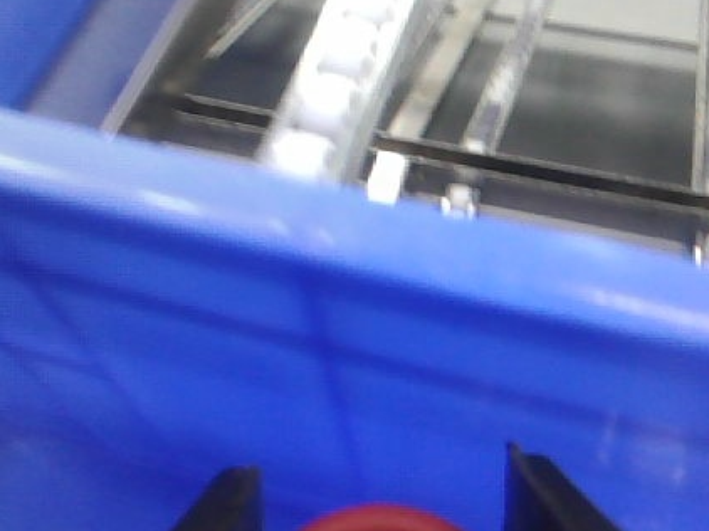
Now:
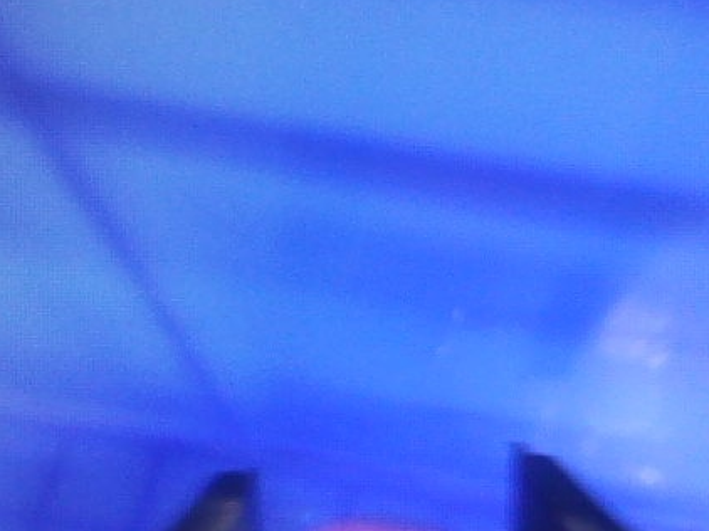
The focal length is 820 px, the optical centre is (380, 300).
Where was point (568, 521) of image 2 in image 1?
on the gripper
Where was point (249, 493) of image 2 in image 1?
on the gripper
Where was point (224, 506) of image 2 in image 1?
on the gripper
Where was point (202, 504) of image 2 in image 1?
on the gripper
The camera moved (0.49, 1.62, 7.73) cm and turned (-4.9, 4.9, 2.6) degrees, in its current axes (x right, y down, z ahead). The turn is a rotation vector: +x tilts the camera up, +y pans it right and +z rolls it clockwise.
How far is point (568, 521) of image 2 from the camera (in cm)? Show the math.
Match in image 1: it moves with the camera, so can't triangulate
Depth ≈ 9.3 cm
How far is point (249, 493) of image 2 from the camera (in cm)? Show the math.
Match in image 1: it moves with the camera, so can't triangulate
Depth ≈ 10.4 cm
